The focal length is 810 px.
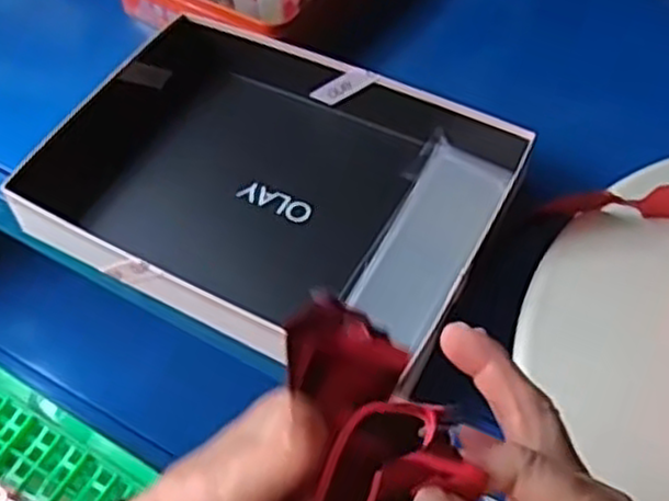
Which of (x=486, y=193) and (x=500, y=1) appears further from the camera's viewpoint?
(x=500, y=1)

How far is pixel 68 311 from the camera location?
1258mm

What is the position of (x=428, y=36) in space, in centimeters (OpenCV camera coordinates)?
(8.2, -18.8, 69.8)

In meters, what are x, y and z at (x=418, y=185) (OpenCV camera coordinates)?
(0.061, -0.048, 0.588)

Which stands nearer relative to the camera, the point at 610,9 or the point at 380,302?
the point at 380,302

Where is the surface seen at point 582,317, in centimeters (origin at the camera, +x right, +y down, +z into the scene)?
(15.2, 4.1, 50.3)

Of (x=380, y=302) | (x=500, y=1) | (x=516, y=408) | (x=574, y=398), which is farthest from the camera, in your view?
(x=500, y=1)

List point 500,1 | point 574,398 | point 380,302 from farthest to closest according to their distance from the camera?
1. point 500,1
2. point 380,302
3. point 574,398

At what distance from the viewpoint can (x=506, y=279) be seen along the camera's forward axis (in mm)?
529

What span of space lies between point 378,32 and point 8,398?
0.489m

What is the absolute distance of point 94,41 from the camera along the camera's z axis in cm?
85.6

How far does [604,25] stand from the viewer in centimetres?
72.5

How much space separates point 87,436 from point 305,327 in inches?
19.87

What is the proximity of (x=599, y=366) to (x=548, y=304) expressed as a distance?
4.8 cm

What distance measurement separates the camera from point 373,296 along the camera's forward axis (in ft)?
1.753

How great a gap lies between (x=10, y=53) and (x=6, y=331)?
554mm

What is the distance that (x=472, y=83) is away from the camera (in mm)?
681

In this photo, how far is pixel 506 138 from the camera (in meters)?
0.594

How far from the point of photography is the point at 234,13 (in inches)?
25.55

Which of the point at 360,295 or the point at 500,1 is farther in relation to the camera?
the point at 500,1

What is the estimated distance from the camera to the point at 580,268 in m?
0.522

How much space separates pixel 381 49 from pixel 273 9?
0.099 m

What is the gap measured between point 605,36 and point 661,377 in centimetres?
36.3
